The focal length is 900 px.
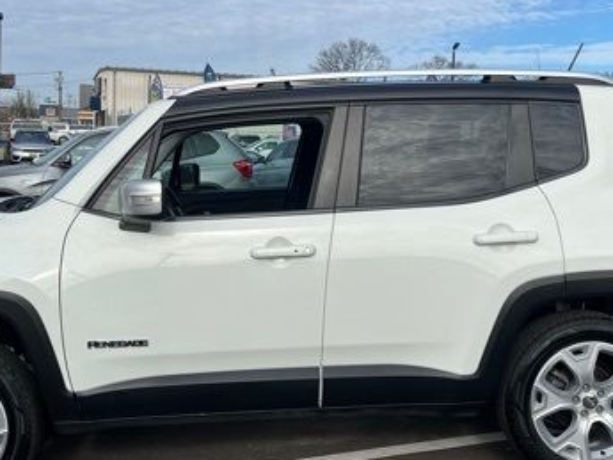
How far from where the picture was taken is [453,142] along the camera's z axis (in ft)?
13.6

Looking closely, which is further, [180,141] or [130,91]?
[130,91]

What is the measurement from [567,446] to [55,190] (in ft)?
8.48

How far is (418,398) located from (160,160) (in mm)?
1597

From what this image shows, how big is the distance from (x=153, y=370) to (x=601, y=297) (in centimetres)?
204

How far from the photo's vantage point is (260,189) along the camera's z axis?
5162 mm

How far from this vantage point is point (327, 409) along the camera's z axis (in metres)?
4.03

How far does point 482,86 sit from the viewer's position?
427 centimetres

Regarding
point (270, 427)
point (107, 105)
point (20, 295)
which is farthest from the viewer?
point (107, 105)

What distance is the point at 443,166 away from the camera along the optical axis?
4.13m

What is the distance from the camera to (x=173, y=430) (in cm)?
481

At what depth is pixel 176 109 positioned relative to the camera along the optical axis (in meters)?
4.08

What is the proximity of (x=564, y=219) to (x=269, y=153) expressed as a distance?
2792 mm

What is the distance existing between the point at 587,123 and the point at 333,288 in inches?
57.3

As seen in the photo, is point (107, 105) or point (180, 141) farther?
point (107, 105)

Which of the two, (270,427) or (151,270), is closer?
(151,270)

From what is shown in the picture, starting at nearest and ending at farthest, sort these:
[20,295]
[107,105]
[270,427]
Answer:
[20,295] < [270,427] < [107,105]

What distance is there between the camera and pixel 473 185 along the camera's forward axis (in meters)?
4.12

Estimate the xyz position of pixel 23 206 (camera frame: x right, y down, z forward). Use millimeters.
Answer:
(-1387, -114, 4362)

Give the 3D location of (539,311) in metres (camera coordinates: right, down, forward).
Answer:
(1.06, 0.37, 4.17)

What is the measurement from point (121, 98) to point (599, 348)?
6619 cm

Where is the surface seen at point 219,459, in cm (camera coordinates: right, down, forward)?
(-43, 113, 443)

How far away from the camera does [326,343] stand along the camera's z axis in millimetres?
3953
